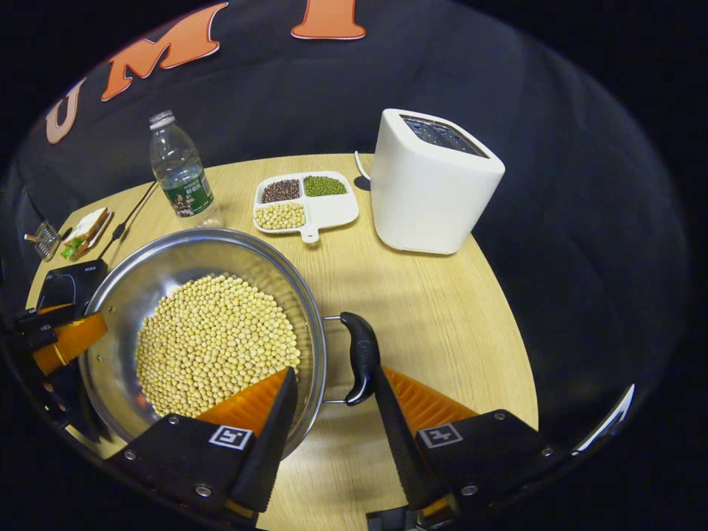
What's the range from the camera to the surface at 420,436 (centimetres)?
Answer:
6.2
Which sits closer to the camera, the surface at 149,411 or the surface at 490,414, in this frame?
Answer:
surface at 490,414
Looking at this photo, would you say the surface at 387,456 is nearer to the camera than the surface at 156,277?
Answer:
Yes.
At what distance from the camera does the surface at 142,314 appear (centimetres)?
Answer:
18.9
Let me check the distance from the surface at 490,414 to the surface at 142,314. [centimetres]
Answer:
31.6
